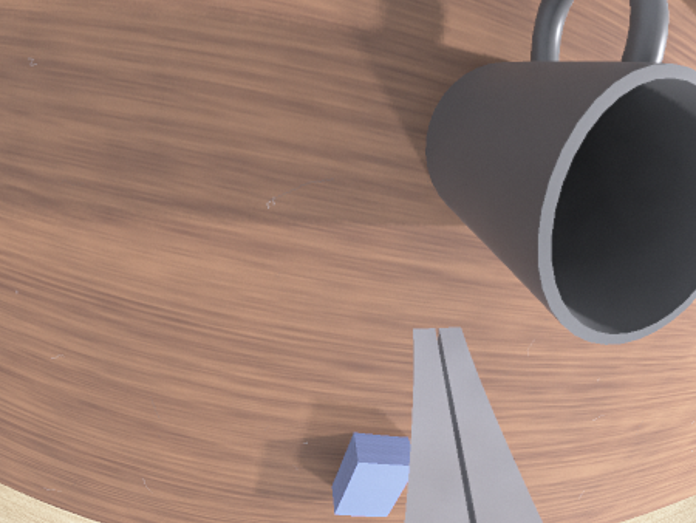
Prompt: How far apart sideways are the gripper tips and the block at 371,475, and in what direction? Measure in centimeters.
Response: Should be 1.9 cm left.

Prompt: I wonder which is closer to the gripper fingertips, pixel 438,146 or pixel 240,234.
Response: Pixel 438,146 is the closer one.

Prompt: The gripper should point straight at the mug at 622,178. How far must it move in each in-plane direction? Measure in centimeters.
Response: Move the gripper 7.1 cm right and 2.2 cm up.

